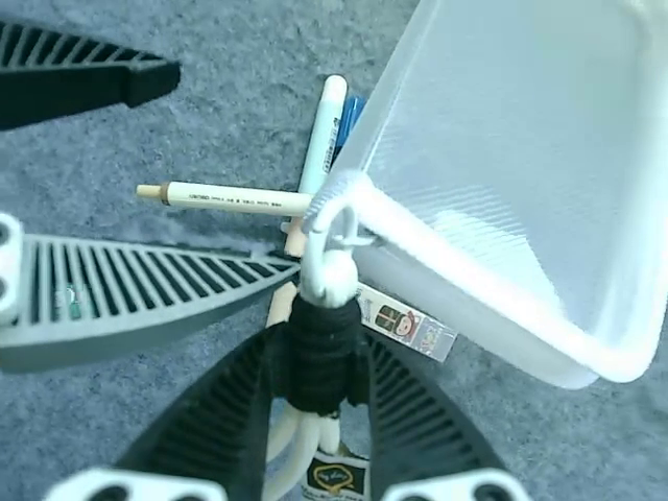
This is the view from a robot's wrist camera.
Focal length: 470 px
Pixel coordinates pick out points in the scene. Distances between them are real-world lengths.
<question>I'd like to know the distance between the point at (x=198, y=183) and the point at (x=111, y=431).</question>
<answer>Straight line: 120mm.</answer>
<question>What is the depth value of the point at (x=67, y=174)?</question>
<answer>Somewhere near 222mm.</answer>
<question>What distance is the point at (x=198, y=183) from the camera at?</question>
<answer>The camera is 225mm from the point at (x=198, y=183).</answer>
